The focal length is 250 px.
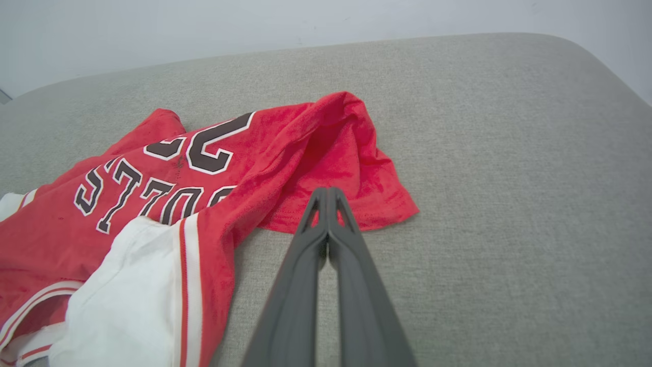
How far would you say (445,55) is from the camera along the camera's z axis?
33.5cm

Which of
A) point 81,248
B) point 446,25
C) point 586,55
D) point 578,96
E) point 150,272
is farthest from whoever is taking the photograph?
point 446,25

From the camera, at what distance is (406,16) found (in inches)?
19.78

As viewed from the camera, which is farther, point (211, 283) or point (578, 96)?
point (578, 96)

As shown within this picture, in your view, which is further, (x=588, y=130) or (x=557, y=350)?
(x=588, y=130)

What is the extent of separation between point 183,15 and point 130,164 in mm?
475

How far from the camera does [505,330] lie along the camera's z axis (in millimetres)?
150

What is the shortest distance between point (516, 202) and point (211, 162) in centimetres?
25.9

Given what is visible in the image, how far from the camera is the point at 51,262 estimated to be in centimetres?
19.1

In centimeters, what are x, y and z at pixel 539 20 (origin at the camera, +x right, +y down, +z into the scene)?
(44.0, -32.7, 48.5)

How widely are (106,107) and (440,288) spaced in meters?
0.48

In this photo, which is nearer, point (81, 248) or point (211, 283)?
point (211, 283)

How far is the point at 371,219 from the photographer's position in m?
0.19

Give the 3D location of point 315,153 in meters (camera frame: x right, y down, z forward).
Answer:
(-0.007, -0.023, 0.211)

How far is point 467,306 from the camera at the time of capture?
161mm

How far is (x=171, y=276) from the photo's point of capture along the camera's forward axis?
0.561 ft

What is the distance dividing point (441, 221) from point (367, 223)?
2.34 inches

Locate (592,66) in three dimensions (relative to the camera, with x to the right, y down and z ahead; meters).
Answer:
(0.357, -0.152, 0.310)

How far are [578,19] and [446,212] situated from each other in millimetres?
613

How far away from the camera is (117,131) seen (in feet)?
1.03

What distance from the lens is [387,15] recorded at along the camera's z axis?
0.51m

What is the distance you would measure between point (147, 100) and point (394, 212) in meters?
0.37

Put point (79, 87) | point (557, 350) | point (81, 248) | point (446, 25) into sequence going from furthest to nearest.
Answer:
1. point (446, 25)
2. point (79, 87)
3. point (81, 248)
4. point (557, 350)
